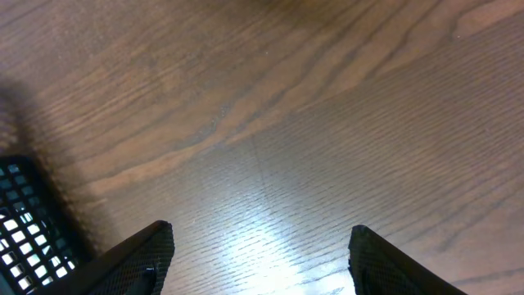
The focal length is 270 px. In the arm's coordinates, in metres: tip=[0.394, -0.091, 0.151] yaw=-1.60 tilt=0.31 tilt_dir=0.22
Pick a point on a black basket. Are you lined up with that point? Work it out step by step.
Black basket: at (44, 251)
Going straight down, the gripper lands at: (273, 161)
Offset right in the picture ≈ -0.210 m
Offset up in the picture ≈ -0.082 m
Picture right, in the arm's axes = (cos(yaw), sin(yaw)) = (cos(-1.60), sin(-1.60)) = (-0.029, -1.000)
Picture up, in the arm's axes = (-sin(yaw), cos(yaw)) = (1.000, -0.029)
Move = offset right × picture right + offset up × picture up = -0.210 × (-0.029, -1.000) + (-0.082) × (1.000, -0.029) = (-0.076, 0.212) m
New position = tip + move = (0.394, -0.091) + (-0.076, 0.212) = (0.318, 0.121) m
Distance to move = √((-0.076)² + 0.212²) = 0.225 m
Lined up (within 0.02 m)? 0.225 ≥ 0.02, so no
